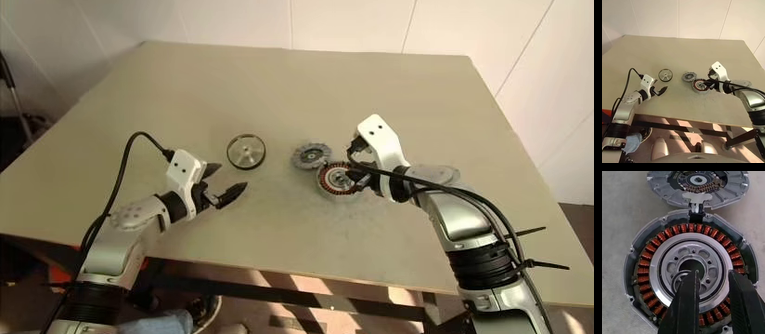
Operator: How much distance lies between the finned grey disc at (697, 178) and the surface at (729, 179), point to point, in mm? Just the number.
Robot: 28
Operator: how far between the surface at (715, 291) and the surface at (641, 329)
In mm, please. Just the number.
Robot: 60
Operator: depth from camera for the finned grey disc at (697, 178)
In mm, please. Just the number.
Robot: 183
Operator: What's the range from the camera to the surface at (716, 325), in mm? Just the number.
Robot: 132
